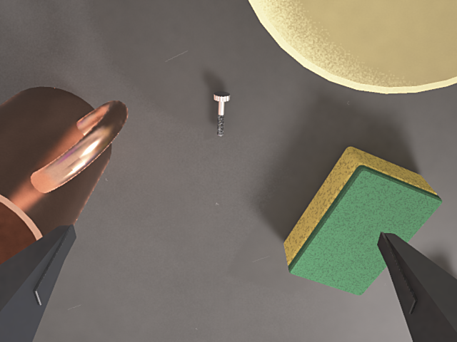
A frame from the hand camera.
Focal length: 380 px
Is it the mug or the sponge that's closer to the gripper fingers?
The mug.
So is pixel 66,5 closer to the fingertips, or pixel 76,192?
Pixel 76,192.
Are the jaws nearer the bolt or pixel 32,90?
The bolt.
